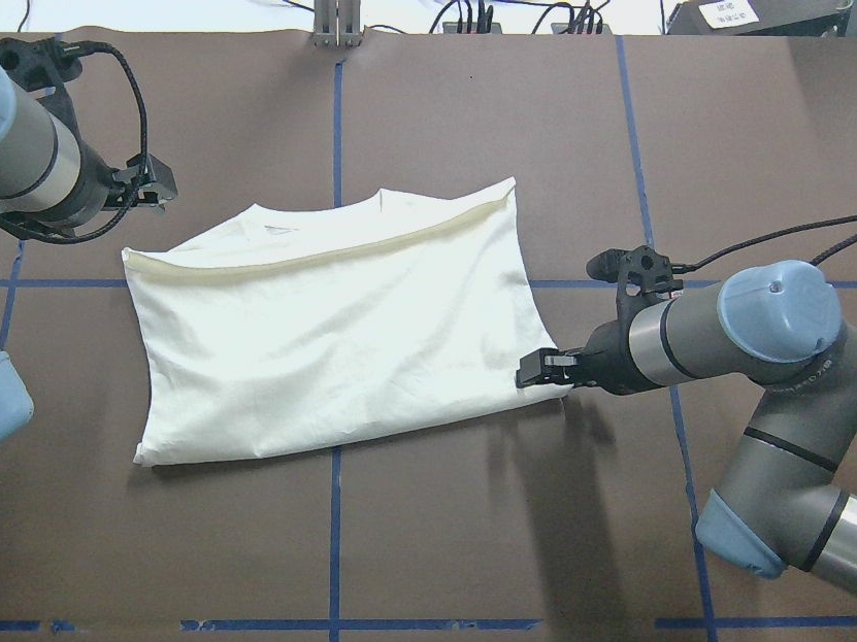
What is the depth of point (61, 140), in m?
0.502
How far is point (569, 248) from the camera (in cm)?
92.7
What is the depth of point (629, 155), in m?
0.975
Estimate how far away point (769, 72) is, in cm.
102.4
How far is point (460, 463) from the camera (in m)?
0.822
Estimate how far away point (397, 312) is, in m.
0.884
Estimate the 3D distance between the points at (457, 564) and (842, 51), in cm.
92.4
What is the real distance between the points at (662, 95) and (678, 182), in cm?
14.5
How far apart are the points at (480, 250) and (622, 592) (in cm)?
42.3
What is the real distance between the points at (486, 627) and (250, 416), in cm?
34.0
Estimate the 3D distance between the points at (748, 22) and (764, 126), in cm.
22.2
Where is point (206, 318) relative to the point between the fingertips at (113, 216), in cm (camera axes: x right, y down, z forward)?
6.1, 9.0, 14.8
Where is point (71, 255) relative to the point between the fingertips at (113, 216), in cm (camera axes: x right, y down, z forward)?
-11.8, 0.6, 19.4
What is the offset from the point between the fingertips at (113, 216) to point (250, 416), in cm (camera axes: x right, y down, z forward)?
12.0, 20.3, 9.8
